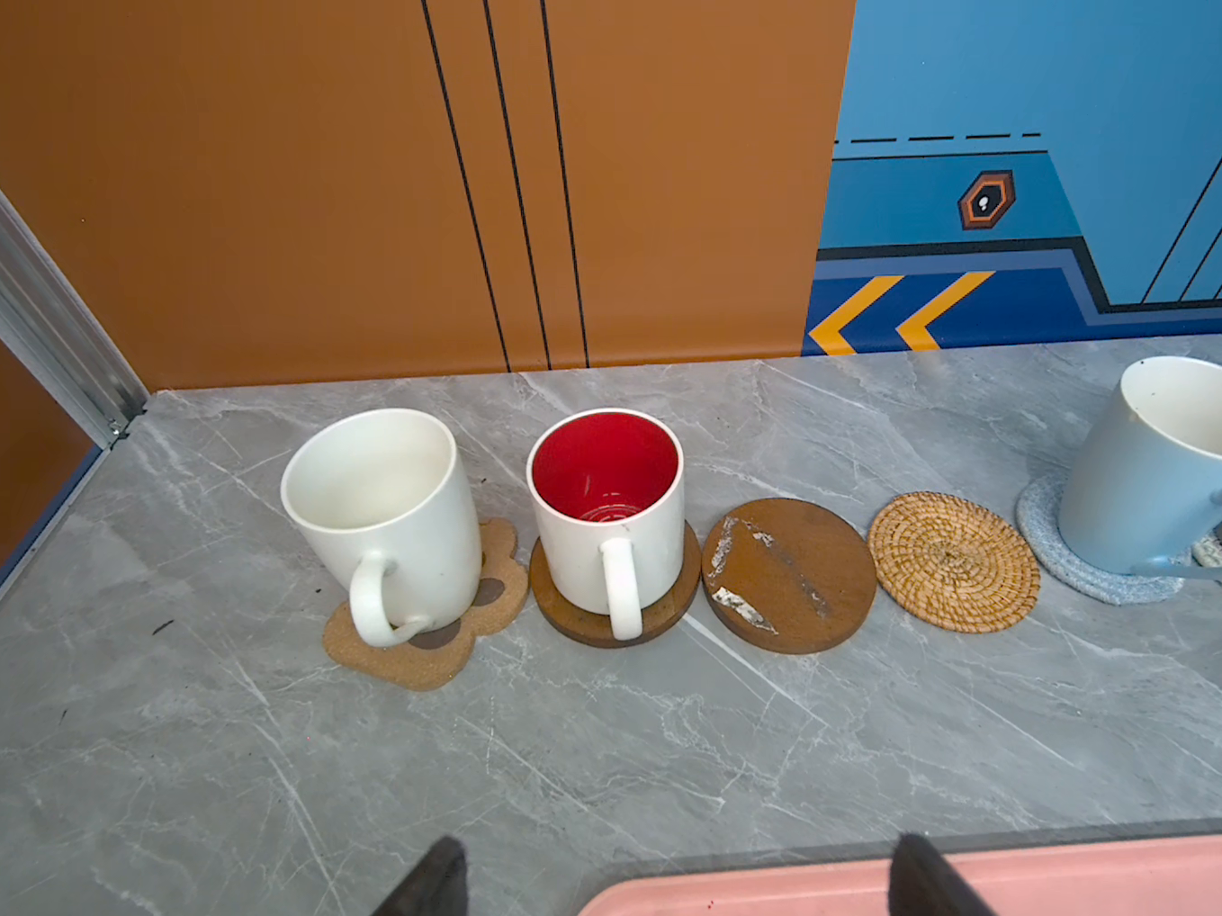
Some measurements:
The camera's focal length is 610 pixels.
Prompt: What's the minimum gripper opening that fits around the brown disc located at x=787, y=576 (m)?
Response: 0.107 meters

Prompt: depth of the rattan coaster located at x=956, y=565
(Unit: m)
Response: 0.391 meters

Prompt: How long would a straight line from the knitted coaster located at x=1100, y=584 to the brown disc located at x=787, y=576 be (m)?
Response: 0.196 meters

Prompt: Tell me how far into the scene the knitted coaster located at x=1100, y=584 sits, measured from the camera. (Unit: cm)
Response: 37.9 centimeters

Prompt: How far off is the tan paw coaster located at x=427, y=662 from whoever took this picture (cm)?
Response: 34.6 centimeters

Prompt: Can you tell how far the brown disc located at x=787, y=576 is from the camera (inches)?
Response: 14.8 inches

